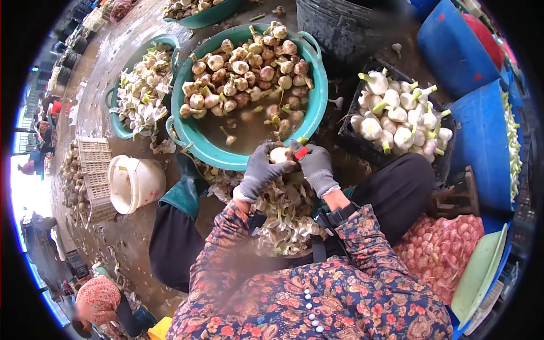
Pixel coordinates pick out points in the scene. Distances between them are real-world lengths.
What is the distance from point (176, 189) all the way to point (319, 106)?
0.541 metres

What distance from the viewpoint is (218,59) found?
0.504 m

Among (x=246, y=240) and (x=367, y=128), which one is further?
(x=246, y=240)

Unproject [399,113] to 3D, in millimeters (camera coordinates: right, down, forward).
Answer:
(356, -171, 395)

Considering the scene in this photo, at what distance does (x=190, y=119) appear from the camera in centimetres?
55.7

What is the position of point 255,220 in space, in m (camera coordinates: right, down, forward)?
(-0.050, 0.112, 0.388)

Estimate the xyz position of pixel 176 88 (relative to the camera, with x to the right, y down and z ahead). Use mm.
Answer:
(-374, -310, 510)

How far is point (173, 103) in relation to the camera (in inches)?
20.13

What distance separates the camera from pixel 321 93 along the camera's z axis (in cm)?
48.3

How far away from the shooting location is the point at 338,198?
337 mm

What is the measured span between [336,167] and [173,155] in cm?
71.5

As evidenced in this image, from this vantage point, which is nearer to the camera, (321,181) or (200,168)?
(321,181)

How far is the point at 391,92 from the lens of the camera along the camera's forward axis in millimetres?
385

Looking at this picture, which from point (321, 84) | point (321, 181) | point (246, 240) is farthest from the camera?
point (246, 240)

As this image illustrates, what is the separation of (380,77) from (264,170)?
0.416m

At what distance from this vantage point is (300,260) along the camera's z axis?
0.407 meters

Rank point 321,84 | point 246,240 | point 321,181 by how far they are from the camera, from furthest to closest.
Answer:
point 246,240
point 321,84
point 321,181

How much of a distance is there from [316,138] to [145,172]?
2.324ft

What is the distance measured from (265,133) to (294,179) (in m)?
0.196

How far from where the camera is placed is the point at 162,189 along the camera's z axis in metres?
0.701

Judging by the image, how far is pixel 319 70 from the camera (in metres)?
0.473

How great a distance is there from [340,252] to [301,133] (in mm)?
378

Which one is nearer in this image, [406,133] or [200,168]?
[406,133]
